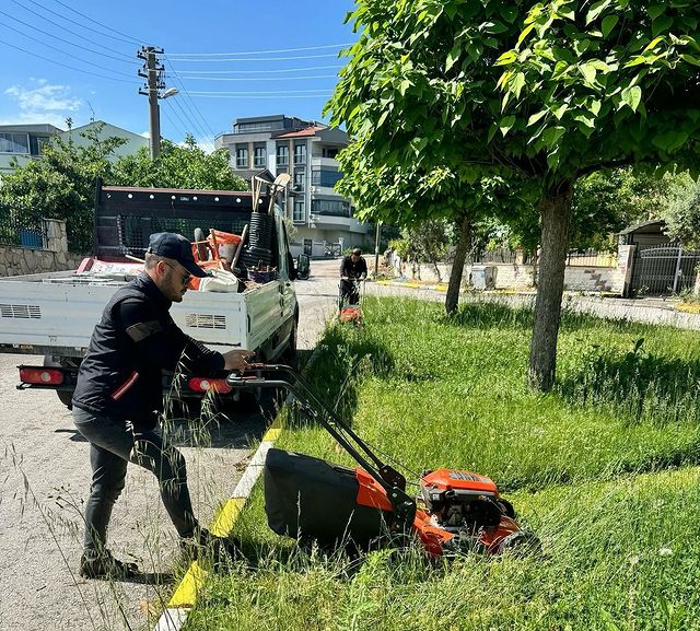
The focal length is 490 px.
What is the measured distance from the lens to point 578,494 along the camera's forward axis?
3.51 m

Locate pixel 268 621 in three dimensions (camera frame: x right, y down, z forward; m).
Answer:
(-0.36, 1.36, 2.19)

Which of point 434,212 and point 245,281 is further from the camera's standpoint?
point 434,212

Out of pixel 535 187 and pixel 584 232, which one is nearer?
pixel 535 187

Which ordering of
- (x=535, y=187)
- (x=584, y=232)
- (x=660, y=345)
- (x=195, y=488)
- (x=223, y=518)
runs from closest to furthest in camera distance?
1. (x=223, y=518)
2. (x=195, y=488)
3. (x=535, y=187)
4. (x=660, y=345)
5. (x=584, y=232)

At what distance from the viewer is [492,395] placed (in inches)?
213

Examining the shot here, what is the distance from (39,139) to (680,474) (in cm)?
4891

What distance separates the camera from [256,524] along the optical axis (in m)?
3.19

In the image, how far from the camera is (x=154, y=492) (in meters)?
3.94

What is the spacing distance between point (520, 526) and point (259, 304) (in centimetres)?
317

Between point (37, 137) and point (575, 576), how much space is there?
49.6 meters

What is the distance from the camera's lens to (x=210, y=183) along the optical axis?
70.8 feet

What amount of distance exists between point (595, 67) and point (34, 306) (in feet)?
16.0

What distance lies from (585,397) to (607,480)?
5.23ft

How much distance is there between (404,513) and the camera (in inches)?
102

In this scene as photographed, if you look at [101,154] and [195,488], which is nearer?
[195,488]

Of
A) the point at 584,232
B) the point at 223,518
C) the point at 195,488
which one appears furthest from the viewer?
the point at 584,232

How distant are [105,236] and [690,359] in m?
8.21

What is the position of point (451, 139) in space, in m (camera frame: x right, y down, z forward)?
(0.93, -1.62, 4.52)

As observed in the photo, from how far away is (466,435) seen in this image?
4238 millimetres

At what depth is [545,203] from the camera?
5.57 metres

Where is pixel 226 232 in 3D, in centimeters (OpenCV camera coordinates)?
(-169, -114, 673)

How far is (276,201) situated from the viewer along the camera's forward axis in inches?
274
